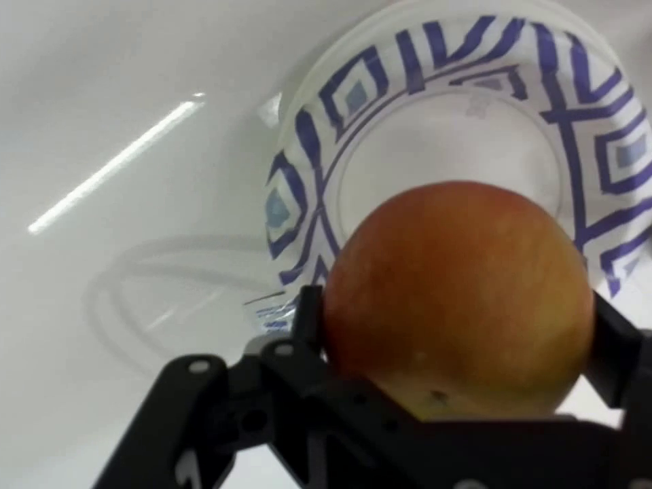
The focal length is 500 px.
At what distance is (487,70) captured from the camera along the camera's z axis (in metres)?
0.178

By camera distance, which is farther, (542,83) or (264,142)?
(264,142)

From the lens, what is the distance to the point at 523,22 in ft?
0.532

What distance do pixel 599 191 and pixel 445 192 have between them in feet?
0.343

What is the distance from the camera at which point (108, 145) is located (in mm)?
215

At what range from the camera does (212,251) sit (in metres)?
0.240

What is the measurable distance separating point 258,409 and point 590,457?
69 millimetres

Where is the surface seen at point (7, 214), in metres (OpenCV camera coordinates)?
(-0.143, -0.013, 0.233)

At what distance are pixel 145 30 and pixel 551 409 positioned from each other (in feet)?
0.617

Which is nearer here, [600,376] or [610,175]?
[600,376]

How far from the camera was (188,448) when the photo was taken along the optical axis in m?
0.090

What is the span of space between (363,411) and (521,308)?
0.174 ft

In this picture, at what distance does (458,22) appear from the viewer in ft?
0.526

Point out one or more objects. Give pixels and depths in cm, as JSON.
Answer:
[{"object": "reddish-yellow apple", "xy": [458, 272], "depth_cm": 12.2}]

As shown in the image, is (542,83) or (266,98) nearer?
(542,83)

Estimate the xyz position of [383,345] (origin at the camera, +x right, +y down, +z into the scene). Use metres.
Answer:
(0.015, 0.026, 0.126)

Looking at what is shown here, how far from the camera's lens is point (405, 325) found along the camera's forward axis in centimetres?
12.3

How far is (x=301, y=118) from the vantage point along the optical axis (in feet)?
0.565
